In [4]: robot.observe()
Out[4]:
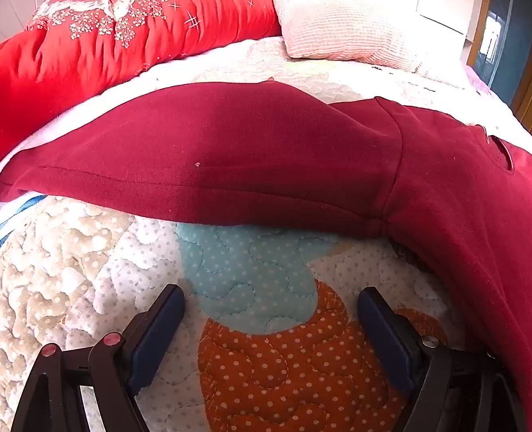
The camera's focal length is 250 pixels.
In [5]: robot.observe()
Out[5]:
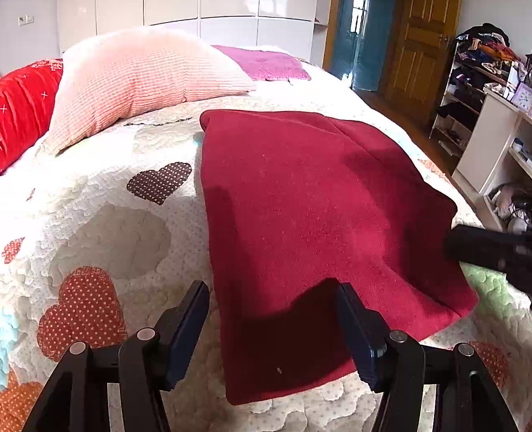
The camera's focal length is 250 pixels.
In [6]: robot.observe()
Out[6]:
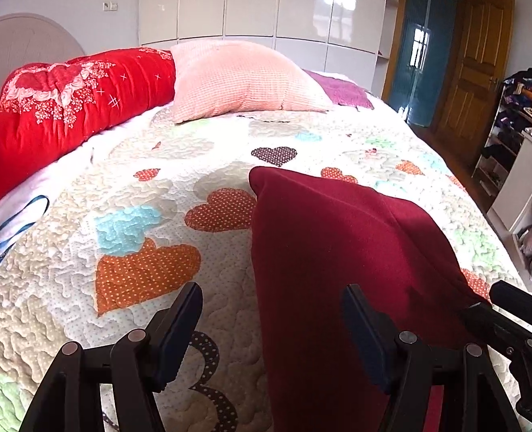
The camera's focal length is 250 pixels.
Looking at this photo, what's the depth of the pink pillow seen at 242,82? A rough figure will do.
Roughly 51 cm.
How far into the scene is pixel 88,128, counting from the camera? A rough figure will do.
Roughly 45 cm.
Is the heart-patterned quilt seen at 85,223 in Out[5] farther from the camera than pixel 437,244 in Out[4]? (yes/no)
Yes.
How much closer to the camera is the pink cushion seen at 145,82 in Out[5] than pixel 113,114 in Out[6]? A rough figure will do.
15 cm.
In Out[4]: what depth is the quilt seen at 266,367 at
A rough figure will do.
Roughly 8 cm.
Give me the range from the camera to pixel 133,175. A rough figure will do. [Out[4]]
Roughly 14 cm.
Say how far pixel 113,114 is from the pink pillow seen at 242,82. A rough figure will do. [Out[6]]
Roughly 33 cm.
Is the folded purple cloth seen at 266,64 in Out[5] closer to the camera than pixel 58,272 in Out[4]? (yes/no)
No.
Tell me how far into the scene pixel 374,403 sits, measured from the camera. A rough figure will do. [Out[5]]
Roughly 11 cm.
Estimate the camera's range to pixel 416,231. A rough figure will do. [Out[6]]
Roughly 19 cm.
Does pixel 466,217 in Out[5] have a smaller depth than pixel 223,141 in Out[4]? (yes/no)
No.
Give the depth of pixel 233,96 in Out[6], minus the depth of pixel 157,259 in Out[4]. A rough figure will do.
40 cm.
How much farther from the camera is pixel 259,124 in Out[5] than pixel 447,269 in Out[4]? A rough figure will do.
13 cm.
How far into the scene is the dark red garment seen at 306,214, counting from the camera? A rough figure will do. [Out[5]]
Roughly 15 cm.
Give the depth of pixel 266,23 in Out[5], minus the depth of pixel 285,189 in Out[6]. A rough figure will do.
124 cm.
